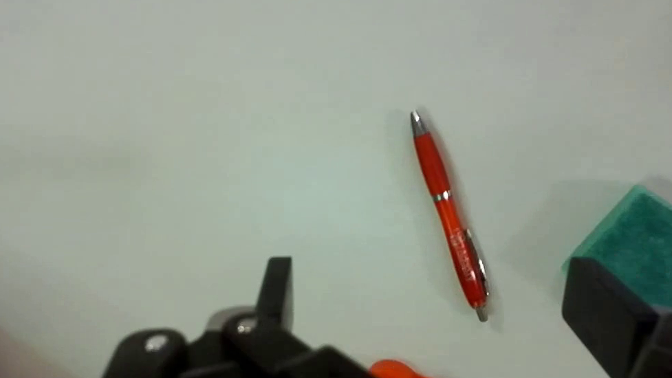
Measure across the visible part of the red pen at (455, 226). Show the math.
Real size: about 14.0 cm
Edge pixels: (416, 111), (486, 318)
Size in the image = sqrt((486 - 416)^2 + (318 - 111)^2) = 219 px
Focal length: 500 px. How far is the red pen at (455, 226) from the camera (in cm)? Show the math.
Distance = focal length * real size / size in the image = 500 * 14.0 / 219 = 32.0 cm
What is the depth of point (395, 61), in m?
0.306
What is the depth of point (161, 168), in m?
0.394
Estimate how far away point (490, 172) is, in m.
0.303
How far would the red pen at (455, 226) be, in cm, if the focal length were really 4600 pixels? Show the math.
Distance = focal length * real size / size in the image = 4600 * 14.0 / 219 = 294.1 cm
